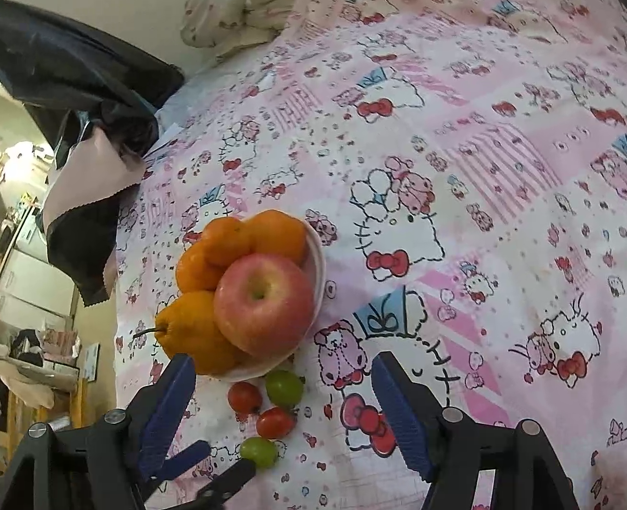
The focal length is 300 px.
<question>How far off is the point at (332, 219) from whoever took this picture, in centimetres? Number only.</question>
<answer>32.3</answer>
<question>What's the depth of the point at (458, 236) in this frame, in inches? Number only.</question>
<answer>9.3</answer>
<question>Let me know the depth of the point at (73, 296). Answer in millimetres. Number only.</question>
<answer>2034</answer>
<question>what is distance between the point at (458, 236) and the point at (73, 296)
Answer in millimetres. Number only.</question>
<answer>2957</answer>
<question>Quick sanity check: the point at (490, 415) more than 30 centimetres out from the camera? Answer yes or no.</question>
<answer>No</answer>
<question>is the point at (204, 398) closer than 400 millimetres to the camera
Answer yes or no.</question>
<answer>Yes</answer>
